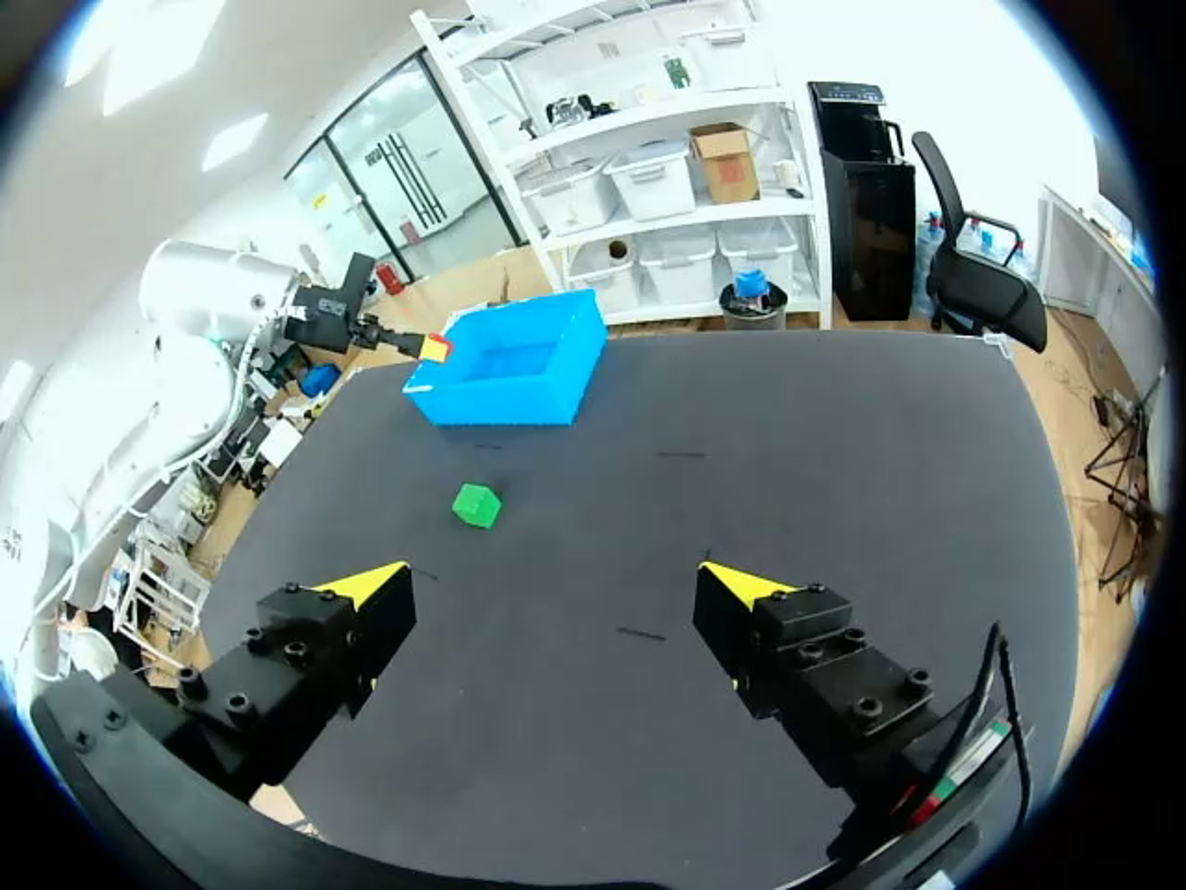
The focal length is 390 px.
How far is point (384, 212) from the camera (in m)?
3.502
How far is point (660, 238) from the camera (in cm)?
144.0
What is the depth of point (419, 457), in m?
0.489
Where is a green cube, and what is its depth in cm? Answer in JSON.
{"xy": [475, 501], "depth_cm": 35.7}
